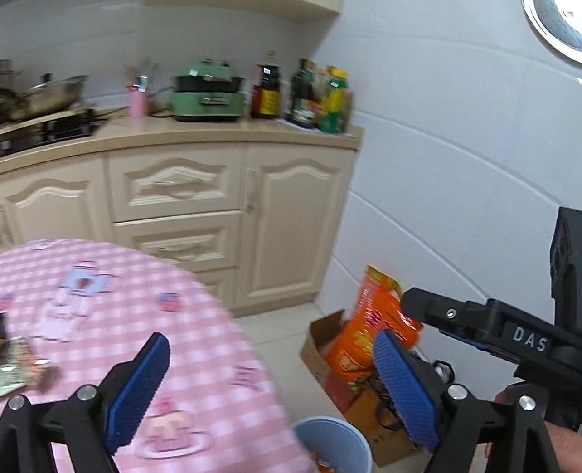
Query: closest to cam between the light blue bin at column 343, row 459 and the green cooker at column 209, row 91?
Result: light blue bin
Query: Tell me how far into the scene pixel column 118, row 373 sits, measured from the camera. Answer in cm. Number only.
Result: 7.1
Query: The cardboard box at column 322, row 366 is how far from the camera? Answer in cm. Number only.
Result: 87.5
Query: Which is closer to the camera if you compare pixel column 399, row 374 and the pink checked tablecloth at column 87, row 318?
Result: pixel column 399, row 374
